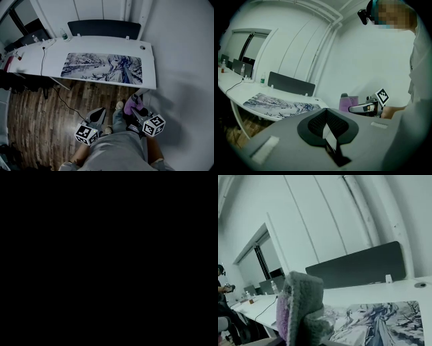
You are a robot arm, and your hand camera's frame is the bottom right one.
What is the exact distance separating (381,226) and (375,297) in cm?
49.6

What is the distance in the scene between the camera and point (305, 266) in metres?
1.281

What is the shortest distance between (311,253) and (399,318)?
950 mm

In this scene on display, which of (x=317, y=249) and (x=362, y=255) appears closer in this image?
(x=362, y=255)

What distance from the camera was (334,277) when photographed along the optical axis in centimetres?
98.2

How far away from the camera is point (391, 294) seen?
0.608 m

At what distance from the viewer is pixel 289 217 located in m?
1.234

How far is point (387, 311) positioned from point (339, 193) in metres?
0.902

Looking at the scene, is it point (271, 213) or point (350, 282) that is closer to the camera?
point (350, 282)

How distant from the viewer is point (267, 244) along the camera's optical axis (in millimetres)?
1860

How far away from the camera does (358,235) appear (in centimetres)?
93.7

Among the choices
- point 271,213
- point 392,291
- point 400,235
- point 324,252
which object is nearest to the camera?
point 392,291

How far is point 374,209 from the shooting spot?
0.825m

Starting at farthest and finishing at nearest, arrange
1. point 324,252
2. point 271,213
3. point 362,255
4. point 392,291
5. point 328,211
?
point 271,213
point 324,252
point 328,211
point 362,255
point 392,291

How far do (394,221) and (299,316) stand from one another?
32.83 inches

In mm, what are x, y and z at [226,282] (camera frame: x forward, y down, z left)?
(2340, 513, 2612)

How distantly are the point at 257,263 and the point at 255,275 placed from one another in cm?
33.4

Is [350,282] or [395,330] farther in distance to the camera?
[350,282]

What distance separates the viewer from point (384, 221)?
81.1cm

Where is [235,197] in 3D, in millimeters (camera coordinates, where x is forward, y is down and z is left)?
(1757, -1346, 1652)

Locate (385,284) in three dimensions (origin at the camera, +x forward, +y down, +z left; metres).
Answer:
(0.763, 0.147, -0.414)

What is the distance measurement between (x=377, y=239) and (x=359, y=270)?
24.7 cm

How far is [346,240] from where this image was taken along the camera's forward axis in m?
0.997
